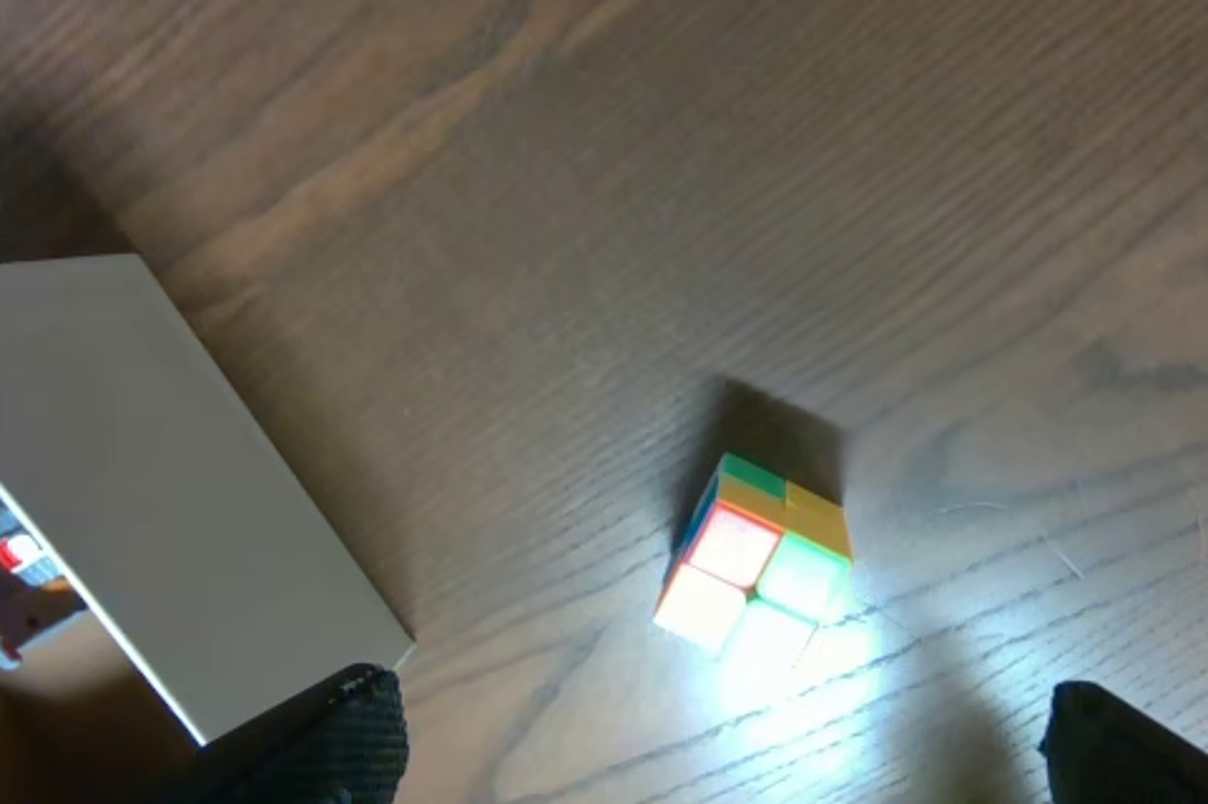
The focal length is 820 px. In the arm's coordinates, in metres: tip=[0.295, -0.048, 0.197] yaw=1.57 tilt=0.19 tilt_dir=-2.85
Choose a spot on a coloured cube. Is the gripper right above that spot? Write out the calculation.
Coloured cube: pixel (757, 576)
Where the gripper would land: (753, 393)
Error right in the picture ≈ 0.003 m
Error up in the picture ≈ -0.051 m
Picture right, in the arm's axes = (cos(yaw), sin(yaw)) = (cos(1.57), sin(1.57)) = (0.001, 1.000)
Picture up, in the arm's axes = (-sin(yaw), cos(yaw)) = (-1.000, 0.001)
Move = error right × picture right + error up × picture up = 0.003 × (0.001, 1.000) + (-0.051) × (-1.000, 0.001) = (0.051, 0.003) m
Target = tip + move = (0.295, -0.048) + (0.051, 0.003) = (0.346, -0.045) m
Distance to move = √(0.051² + 0.003²) = 0.051 m
Lined up (within 0.02 m)? 0.051 ≥ 0.02, so no
